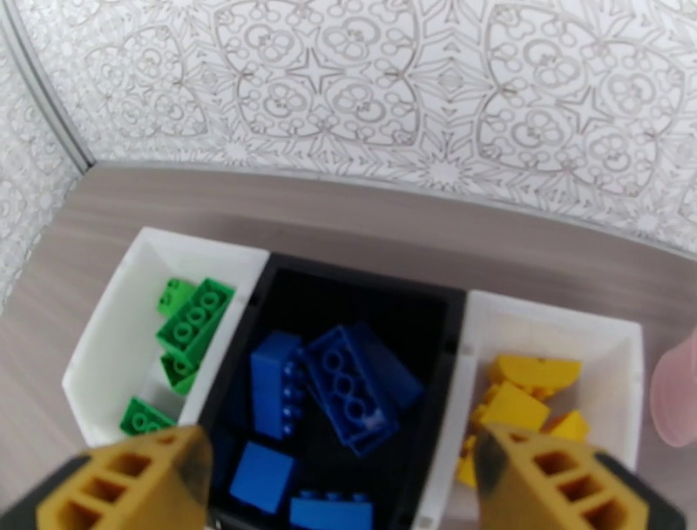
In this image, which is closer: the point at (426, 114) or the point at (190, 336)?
The point at (190, 336).
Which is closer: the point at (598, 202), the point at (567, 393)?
The point at (567, 393).
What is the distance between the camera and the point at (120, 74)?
About 34.0 cm.
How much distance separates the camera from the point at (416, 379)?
About 21.7 cm.
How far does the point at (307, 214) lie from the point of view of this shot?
About 34.4 cm.
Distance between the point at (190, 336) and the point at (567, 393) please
About 27.3 cm.
